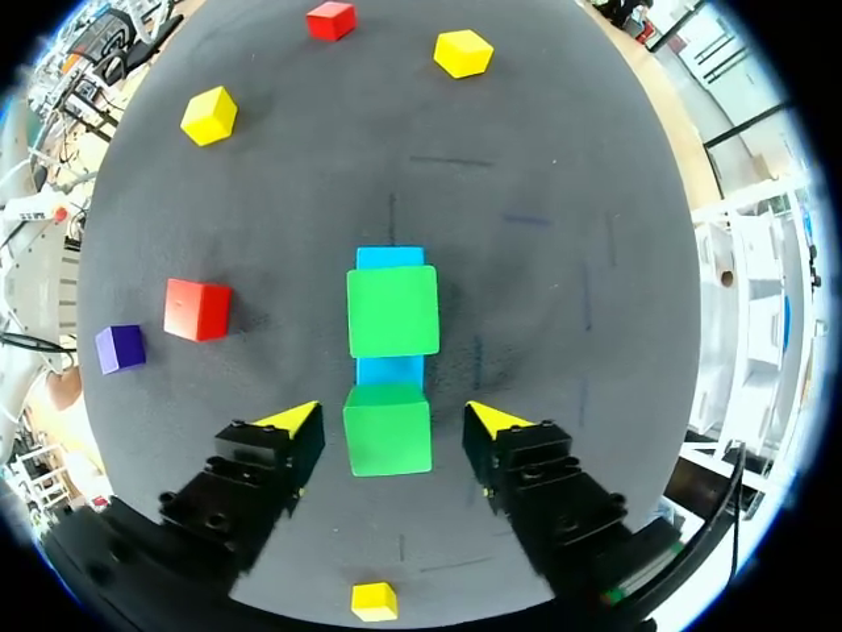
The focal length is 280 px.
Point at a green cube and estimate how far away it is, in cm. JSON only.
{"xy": [392, 302], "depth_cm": 9.0}
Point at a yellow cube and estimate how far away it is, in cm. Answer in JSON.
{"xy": [212, 111], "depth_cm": 11.6}
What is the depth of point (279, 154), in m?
0.146
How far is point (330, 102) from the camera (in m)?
0.149
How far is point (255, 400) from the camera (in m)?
0.143
